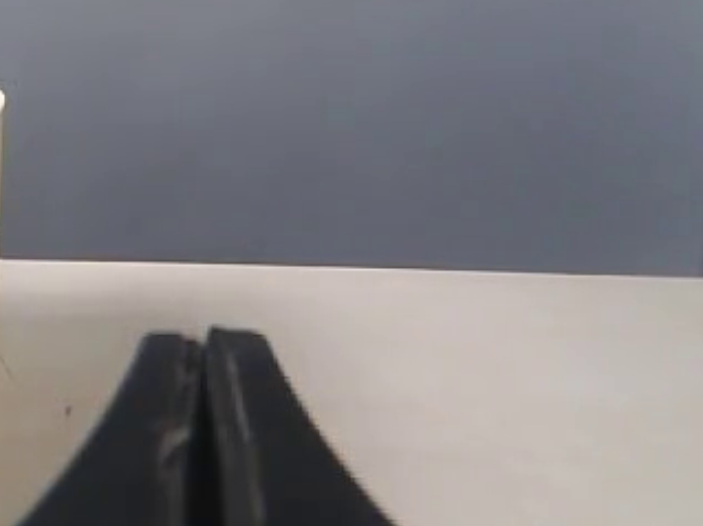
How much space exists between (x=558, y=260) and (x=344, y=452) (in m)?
0.534

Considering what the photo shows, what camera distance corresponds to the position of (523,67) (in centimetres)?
94.0

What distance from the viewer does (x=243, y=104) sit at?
94.2cm

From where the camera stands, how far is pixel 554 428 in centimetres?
56.9

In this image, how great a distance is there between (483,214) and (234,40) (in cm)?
27.4

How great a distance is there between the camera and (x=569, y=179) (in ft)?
3.247

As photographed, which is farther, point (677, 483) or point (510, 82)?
point (510, 82)

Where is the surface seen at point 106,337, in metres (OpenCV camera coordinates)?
(-0.138, 0.043, 0.616)

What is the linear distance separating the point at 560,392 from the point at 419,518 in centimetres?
13.7

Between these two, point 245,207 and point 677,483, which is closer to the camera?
point 677,483

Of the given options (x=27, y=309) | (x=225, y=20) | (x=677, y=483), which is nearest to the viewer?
(x=677, y=483)

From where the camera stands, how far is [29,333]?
614 millimetres

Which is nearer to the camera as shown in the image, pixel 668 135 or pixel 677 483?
pixel 677 483

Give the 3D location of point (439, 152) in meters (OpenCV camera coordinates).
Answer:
(0.078, -0.097, 0.972)

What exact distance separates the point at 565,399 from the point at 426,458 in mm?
96

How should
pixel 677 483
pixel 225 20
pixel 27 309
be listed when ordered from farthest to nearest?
1. pixel 225 20
2. pixel 27 309
3. pixel 677 483

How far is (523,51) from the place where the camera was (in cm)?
93.4

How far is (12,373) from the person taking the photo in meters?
0.574

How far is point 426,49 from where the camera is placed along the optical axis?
928 millimetres

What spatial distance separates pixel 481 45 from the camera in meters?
0.929

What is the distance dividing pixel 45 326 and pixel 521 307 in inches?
11.20

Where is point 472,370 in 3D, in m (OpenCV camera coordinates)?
(0.064, 0.057, 0.611)
